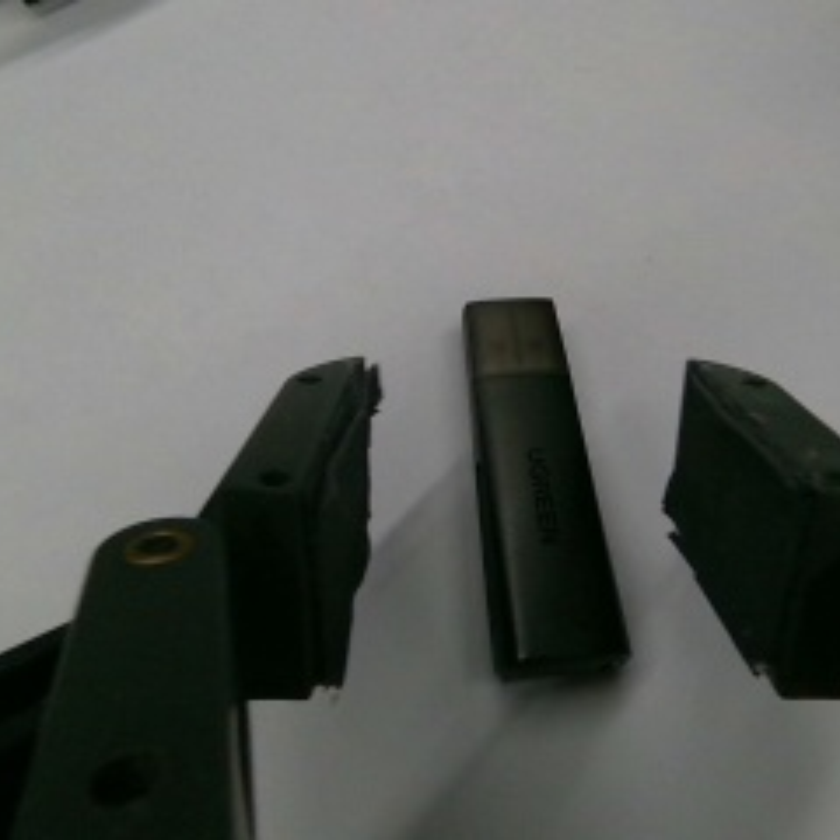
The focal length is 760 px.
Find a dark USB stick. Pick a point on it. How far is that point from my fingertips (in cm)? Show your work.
Where the fingertips would meet: at (541, 470), depth ≈ 11.4 cm
Dark USB stick: at (551, 575), depth ≈ 10.5 cm
Forward = object depth − fingertip depth = 10.5 − 11.4 = -0.9 cm
Right of the fingertips ≈ 0.1 cm
Down from the fingertips ≈ 1.4 cm
Straight-line distance = √(forward² + right² + down²) = √((-0.9)² + 0.1² + 1.4²) = 1.7 cm
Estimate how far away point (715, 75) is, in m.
0.177
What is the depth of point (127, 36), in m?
0.170
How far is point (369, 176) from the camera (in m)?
0.153
